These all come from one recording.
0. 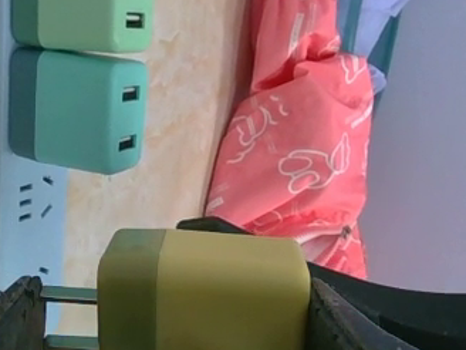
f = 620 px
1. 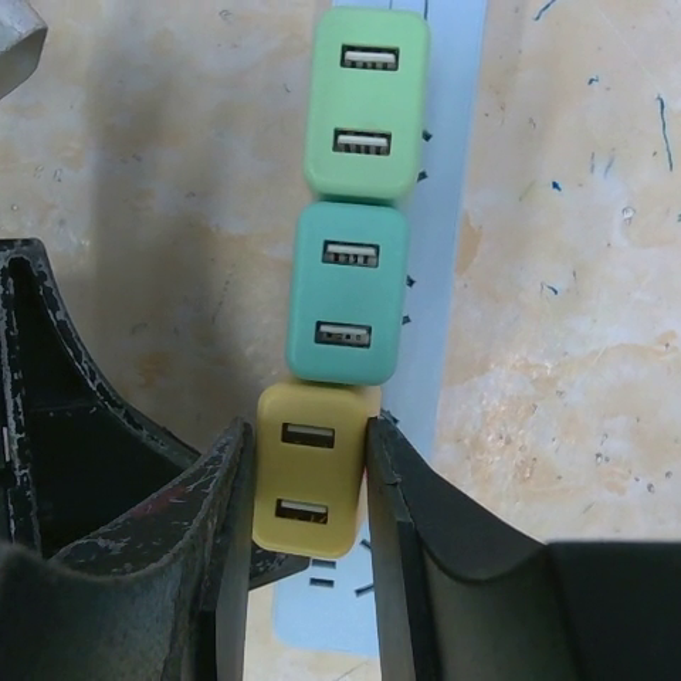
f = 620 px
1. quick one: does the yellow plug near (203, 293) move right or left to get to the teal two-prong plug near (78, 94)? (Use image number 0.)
left
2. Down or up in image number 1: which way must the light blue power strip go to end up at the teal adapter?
up
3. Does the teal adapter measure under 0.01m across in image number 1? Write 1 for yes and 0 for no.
0
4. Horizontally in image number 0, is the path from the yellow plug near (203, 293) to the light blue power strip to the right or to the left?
left
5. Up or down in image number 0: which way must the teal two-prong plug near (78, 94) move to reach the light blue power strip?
down
